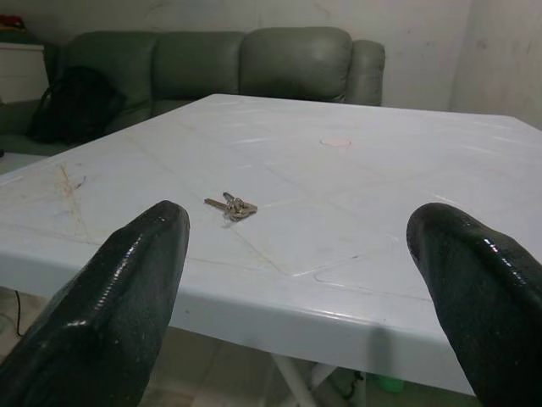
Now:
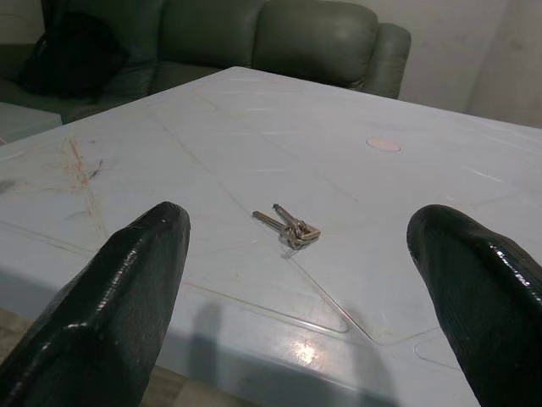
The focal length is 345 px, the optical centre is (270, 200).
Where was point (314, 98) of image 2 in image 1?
[284, 113]
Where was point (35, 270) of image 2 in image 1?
[27, 250]
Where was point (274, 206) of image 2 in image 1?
[224, 194]
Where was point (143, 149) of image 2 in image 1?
[121, 165]
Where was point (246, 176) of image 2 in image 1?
[206, 176]
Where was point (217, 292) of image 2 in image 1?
hidden
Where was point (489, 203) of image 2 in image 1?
[420, 176]
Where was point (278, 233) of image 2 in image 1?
[223, 212]
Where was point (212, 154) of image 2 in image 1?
[180, 163]
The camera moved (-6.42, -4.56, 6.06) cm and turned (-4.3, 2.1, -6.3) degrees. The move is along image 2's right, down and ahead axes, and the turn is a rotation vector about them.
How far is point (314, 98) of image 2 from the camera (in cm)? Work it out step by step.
Match in image 1: (284, 113)
Lens distortion: small
Without the rotation = (284, 113) rotated by (4.3, -2.1, 6.3) degrees = (283, 86)
Shift in x = 283 − 314 = -31 px
Pixels from centre = 283 − 270 = 13 px
Depth = (focal length × move right − pixels from centre × move ahead) / shift = (345 × (-6.42) − 13 × 6.06) / (-31) = (-2214.9 − 78.78) / (-31) = -2293.68 / (-31) = 74.0 cm
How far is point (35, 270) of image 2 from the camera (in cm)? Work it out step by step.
Match in image 1: (27, 250)
Lens distortion: small
Without the rotation = (27, 250) rotated by (4.3, -2.1, 6.3) degrees = (6, 197)
Shift in y = 197 − 270 = -73 px
Pixels from centre = 197 − 200 = -3 px
Depth = (focal length × move down − pixels from centre × move ahead) / shift = (345 × (-4.56) − (-3) × 6.06) / (-73) = (-1573.2 − (-18.18)) / (-73) = -1555.02 / (-73) = 21.3 cm
